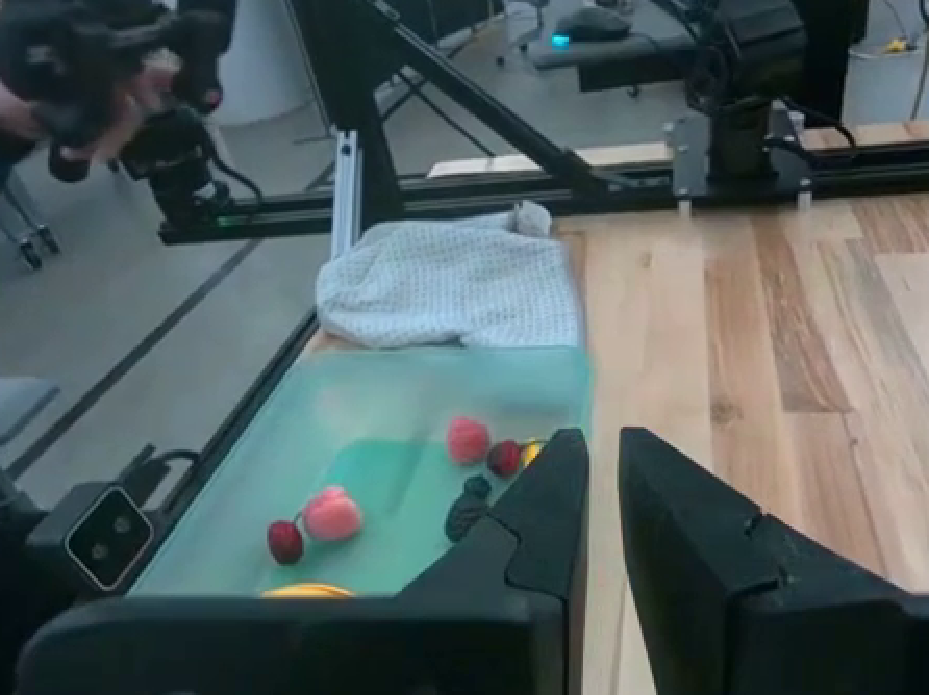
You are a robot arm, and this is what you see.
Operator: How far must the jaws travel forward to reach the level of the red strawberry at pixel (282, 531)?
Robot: Roughly 21.1 cm ahead of the tips.
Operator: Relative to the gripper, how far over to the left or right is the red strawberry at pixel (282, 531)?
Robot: Something like 15.0 cm to the left.
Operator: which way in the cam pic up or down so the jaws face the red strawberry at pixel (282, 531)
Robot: Direction: down.
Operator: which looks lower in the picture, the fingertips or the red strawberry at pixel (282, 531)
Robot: In the picture, the red strawberry at pixel (282, 531) appears lower than the fingertips.
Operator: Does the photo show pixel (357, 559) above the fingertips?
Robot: No.
